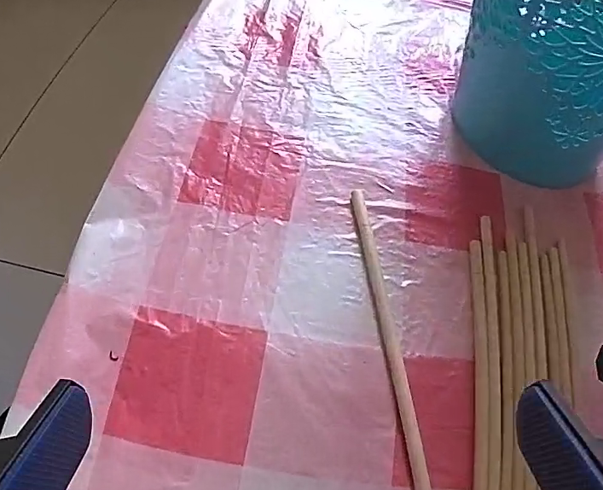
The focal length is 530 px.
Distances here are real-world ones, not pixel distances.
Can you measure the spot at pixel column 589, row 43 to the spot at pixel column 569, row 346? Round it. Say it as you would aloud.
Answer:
Fourteen centimetres
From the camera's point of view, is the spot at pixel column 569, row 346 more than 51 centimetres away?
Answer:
No
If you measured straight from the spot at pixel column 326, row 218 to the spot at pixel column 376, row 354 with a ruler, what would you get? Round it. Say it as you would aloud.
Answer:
Seven centimetres
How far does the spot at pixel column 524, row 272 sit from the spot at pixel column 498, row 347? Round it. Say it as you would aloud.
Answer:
Four centimetres
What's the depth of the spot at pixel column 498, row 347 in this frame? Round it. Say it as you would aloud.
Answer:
Twenty-two centimetres
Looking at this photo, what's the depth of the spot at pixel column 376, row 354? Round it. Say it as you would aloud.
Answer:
Twenty-one centimetres
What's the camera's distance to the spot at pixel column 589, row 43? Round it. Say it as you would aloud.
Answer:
Nineteen centimetres
